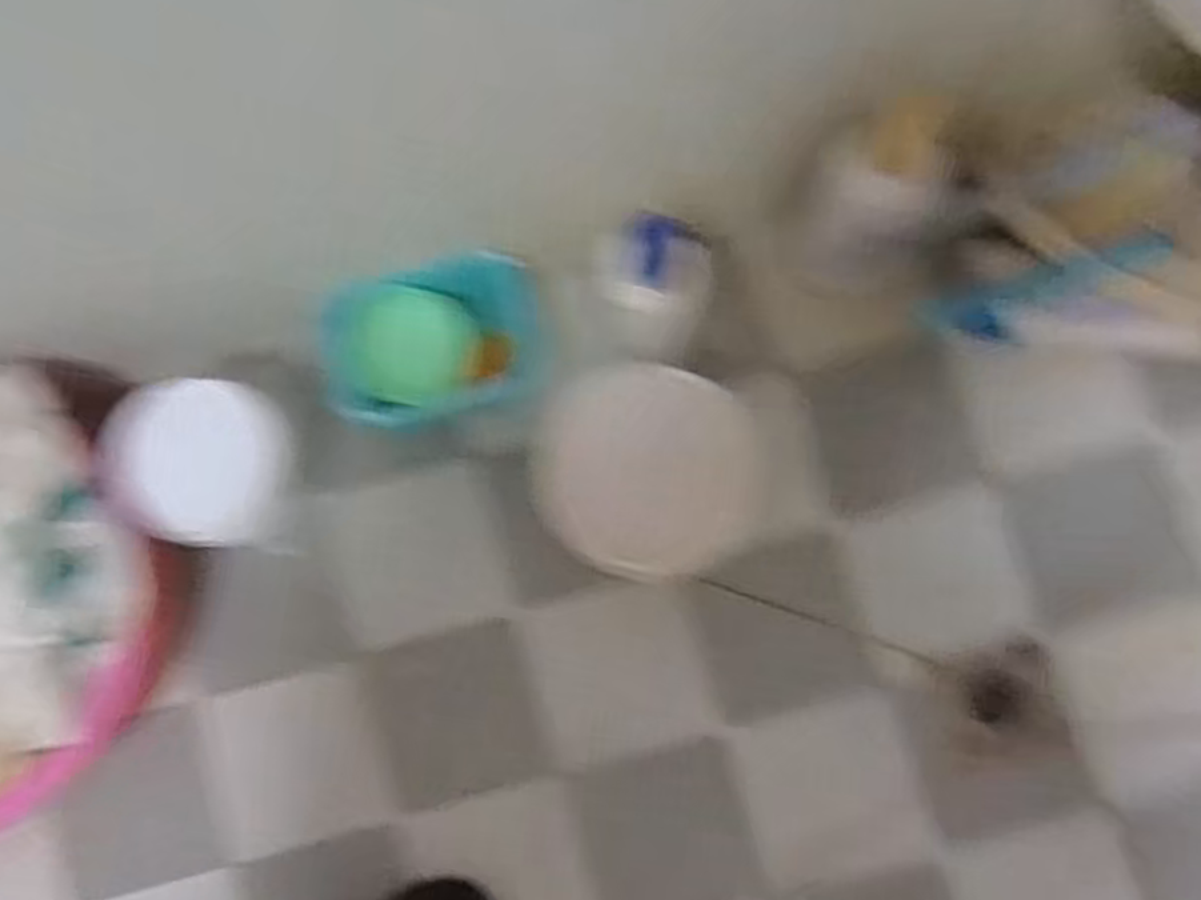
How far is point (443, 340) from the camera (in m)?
0.89
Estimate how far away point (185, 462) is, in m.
0.80
